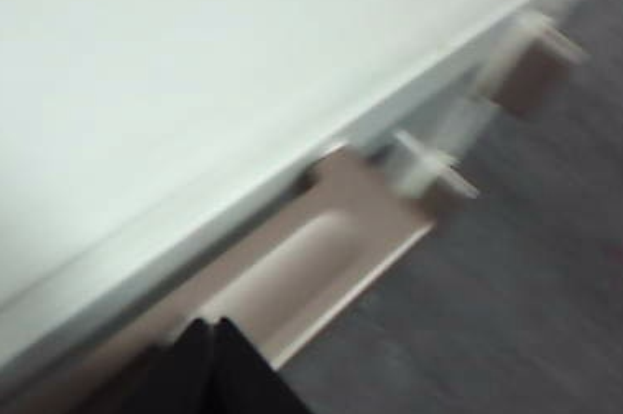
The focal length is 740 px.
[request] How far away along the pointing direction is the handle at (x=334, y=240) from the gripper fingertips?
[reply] Along the gripper's pointing direction, the handle at (x=334, y=240) lies ahead of the fingertips by 24 mm.
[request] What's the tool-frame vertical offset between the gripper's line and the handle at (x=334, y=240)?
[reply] Relative to where the jaws point in the wrist view, the handle at (x=334, y=240) is 6 mm up.
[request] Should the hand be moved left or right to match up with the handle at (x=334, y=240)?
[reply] To grasp the handle at (x=334, y=240), the jaws have to slide right.
